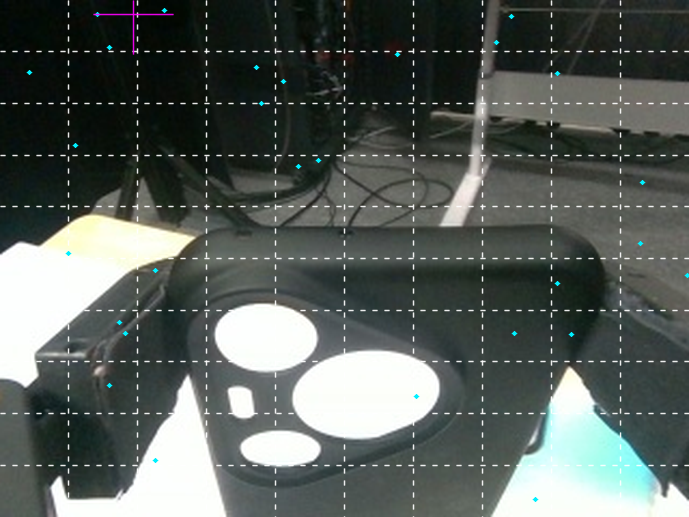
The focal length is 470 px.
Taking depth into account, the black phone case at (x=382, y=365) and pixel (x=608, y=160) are 1.99 m apart.
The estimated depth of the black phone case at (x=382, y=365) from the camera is 0.09 m.
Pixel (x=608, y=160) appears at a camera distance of 1.78 m.
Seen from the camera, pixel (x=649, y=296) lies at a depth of 0.08 m.
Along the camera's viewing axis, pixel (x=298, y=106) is 1.55 m out.
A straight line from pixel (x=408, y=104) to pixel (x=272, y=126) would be 0.52 m long.
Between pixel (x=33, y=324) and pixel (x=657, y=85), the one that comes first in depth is pixel (x=33, y=324).
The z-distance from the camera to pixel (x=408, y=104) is 1.74 m.
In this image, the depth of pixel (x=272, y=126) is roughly 1.59 m.
